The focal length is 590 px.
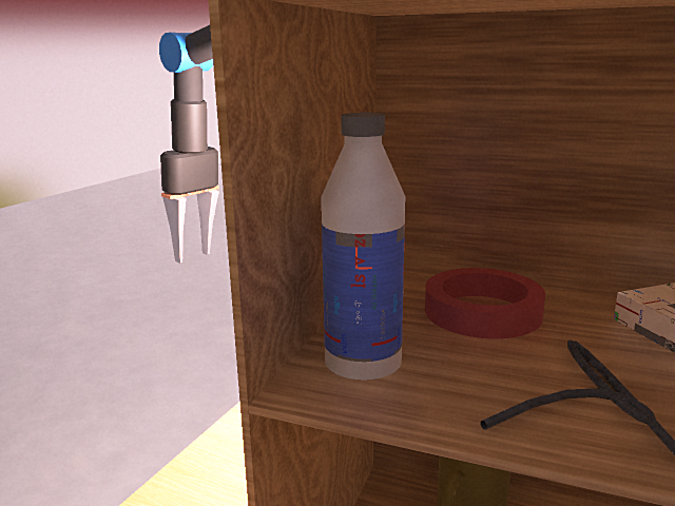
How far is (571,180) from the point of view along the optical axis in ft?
1.832

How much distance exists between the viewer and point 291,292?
0.456 meters

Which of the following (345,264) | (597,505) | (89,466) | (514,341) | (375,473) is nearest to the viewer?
(345,264)

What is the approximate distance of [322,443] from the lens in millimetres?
558

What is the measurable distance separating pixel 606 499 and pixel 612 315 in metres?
0.244

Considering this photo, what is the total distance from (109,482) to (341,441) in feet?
4.260

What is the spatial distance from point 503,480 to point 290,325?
0.302 metres

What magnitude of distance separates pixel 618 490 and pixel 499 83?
1.206ft

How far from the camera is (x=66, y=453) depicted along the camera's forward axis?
177.1 cm

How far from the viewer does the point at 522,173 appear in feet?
1.877

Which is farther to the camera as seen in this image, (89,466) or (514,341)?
(89,466)

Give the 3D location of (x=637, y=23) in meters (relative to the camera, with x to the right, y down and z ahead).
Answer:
(0.253, -0.194, 0.501)

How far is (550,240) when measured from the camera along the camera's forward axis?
582mm

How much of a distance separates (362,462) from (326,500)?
0.117 meters

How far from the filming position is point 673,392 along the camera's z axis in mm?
415

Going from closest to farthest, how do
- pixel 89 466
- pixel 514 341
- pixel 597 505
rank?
pixel 514 341, pixel 597 505, pixel 89 466

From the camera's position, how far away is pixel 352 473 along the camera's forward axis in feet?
2.180

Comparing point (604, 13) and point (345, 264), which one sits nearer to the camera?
point (345, 264)

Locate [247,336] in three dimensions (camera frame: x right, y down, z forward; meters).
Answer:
(-0.060, 0.056, 0.396)

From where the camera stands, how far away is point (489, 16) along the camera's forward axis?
54.0cm

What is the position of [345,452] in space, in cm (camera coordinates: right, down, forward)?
(0.8, 21.2, 63.0)

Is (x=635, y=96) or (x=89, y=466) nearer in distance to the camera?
(x=635, y=96)

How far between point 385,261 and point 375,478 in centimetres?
41.6
